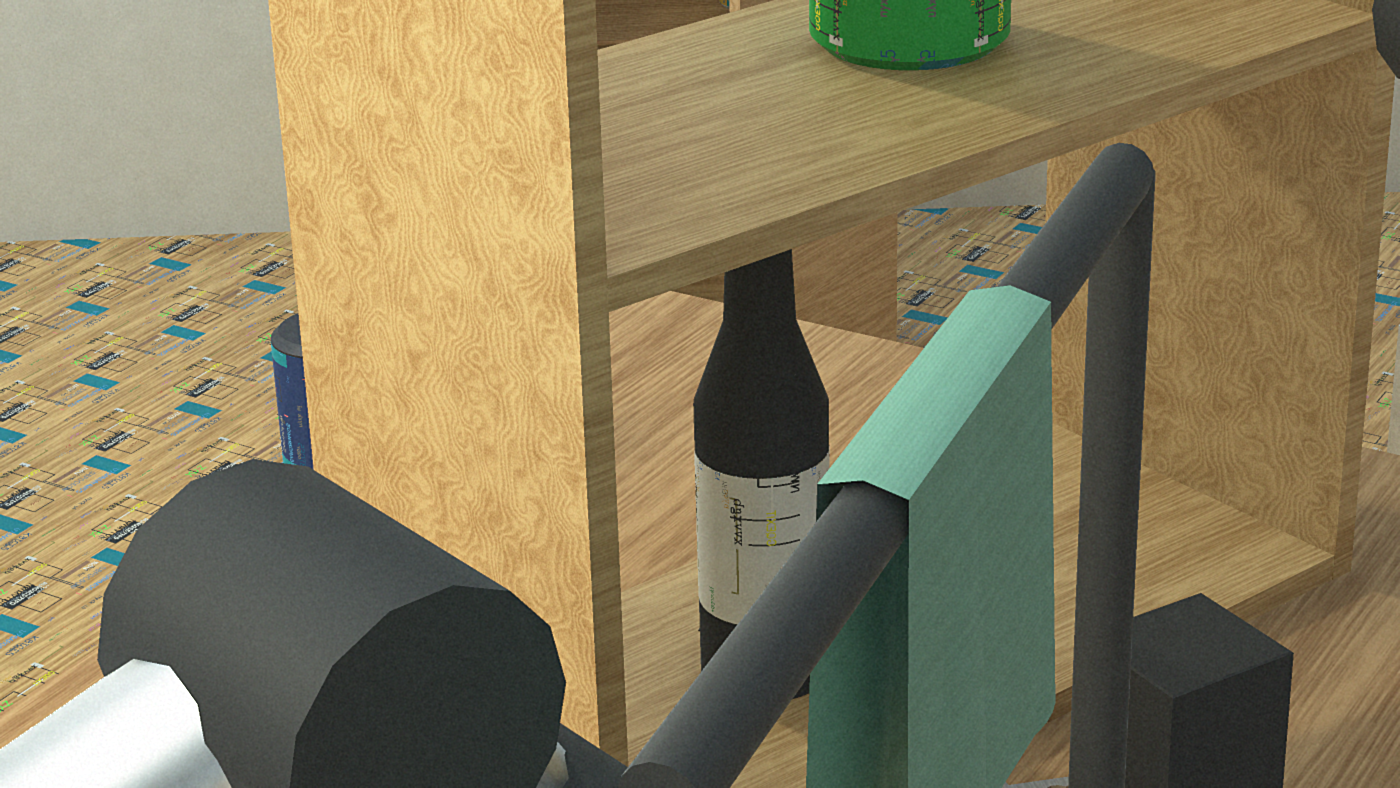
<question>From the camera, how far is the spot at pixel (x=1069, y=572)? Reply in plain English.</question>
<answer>The scene depth at the spot at pixel (x=1069, y=572) is 1.37 m.</answer>
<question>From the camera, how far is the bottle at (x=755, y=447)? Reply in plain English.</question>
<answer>The scene depth at the bottle at (x=755, y=447) is 1.21 m.</answer>
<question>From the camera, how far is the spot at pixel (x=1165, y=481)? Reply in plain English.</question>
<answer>The scene depth at the spot at pixel (x=1165, y=481) is 1.45 m.</answer>
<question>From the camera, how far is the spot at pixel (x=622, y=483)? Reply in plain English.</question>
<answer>The scene depth at the spot at pixel (x=622, y=483) is 1.49 m.</answer>
